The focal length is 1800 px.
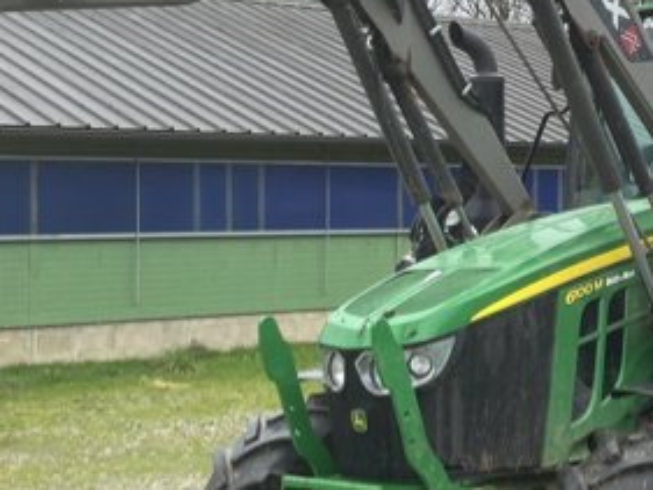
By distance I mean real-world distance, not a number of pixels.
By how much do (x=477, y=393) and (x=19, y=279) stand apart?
567 inches

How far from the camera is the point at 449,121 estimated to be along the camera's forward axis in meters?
5.59

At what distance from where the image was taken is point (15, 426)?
47.3 feet

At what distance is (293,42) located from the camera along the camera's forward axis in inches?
1007

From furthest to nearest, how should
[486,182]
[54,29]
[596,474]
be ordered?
[54,29] → [486,182] → [596,474]

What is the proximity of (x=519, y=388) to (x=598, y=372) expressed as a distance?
1.14ft

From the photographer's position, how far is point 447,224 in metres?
6.18

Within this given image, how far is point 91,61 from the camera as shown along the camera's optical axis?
21.4 metres

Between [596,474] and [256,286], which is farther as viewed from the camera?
[256,286]

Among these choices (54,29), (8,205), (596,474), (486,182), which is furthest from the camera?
(54,29)

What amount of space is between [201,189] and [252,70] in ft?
10.4

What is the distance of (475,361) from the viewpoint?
5.04 meters

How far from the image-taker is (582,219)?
18.4ft

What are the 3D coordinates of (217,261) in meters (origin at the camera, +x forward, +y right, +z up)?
(20.58, -1.20, -0.19)

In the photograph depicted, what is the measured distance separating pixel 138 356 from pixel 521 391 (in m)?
14.9

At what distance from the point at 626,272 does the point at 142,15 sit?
20.1 metres

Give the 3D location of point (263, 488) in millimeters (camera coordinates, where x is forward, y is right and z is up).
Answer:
(5641, -190, -756)

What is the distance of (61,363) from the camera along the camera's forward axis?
19172 millimetres

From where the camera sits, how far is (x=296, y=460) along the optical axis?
5.67 meters

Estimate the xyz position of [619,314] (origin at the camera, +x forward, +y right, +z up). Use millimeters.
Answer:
(5417, 889, -212)

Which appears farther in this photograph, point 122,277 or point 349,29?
point 122,277

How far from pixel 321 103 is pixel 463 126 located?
54.8 feet

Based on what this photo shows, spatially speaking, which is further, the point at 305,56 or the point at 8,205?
the point at 305,56
